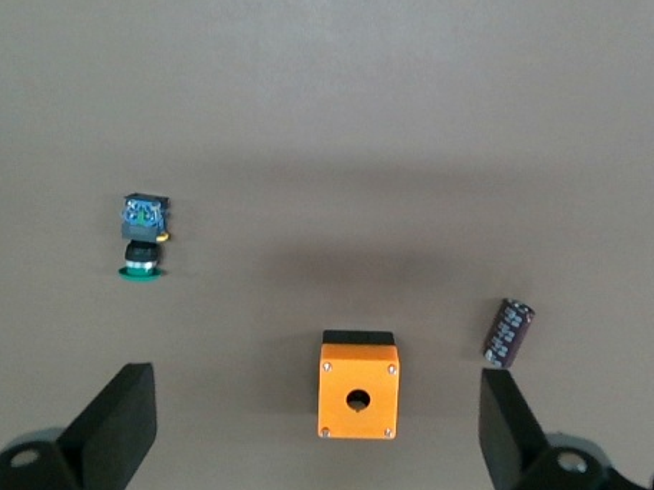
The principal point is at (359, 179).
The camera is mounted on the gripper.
Compute the position of the component relative to the camera in millimeters. Axis convention: x right, y up, z backward.

(145, -150, -535)

xyz of the green-capped button relative to the camera, in millimeters, axes x right, y up, z backward.

(-199, -55, -509)

